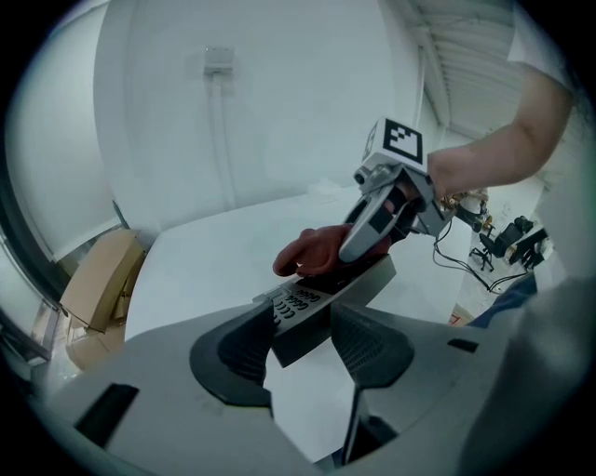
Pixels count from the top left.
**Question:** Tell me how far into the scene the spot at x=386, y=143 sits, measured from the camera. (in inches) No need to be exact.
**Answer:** 5

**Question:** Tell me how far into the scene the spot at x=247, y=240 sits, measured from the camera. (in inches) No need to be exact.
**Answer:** 14

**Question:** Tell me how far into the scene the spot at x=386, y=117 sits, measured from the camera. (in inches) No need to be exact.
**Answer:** 5

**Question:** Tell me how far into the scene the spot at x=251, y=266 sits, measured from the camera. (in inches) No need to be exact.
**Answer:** 11

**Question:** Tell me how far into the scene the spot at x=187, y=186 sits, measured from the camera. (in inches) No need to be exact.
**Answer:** 14

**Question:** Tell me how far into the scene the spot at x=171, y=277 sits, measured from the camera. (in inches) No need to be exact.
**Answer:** 9

